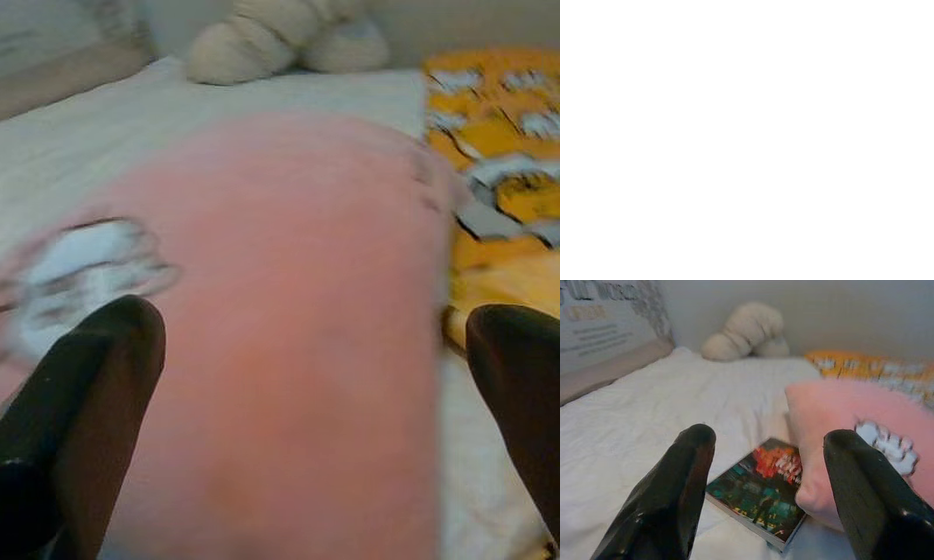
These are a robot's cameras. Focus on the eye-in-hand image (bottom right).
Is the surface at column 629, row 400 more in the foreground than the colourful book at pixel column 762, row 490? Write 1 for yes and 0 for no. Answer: 0
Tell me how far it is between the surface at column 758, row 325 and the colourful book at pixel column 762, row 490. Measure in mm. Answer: roughly 1020 mm
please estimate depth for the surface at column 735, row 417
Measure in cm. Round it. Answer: roughly 64 cm
